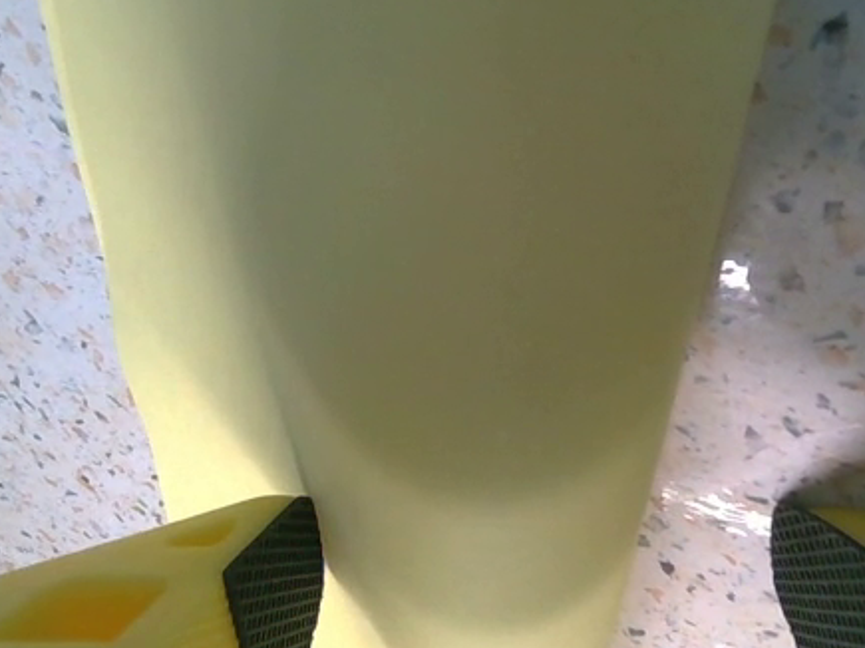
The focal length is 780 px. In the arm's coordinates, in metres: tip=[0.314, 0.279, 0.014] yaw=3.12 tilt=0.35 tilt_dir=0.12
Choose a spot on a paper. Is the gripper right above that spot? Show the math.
Paper: at (422, 158)
Spot straight below the gripper: (568, 507)
Offset right in the image ≈ -0.016 m
Offset up in the image ≈ 0.045 m
Image right, in the arm's axes = (cos(yaw), sin(yaw)) = (cos(3.12), sin(3.12)) = (-1.000, 0.022)
Image up, in the arm's axes = (-sin(yaw), cos(yaw)) = (-0.022, -1.000)
Move = offset right × image right + offset up × image up = -0.016 × (-1.000, 0.022) + 0.045 × (-0.022, -1.000) = (0.015, -0.045) m
New position = tip + move = (0.314, 0.279) + (0.015, -0.045) = (0.329, 0.234) m
Distance to move = √(0.015² + (-0.045)²) = 0.047 m
Lined up (within 0.02 m)? 0.047 ≥ 0.02, so no
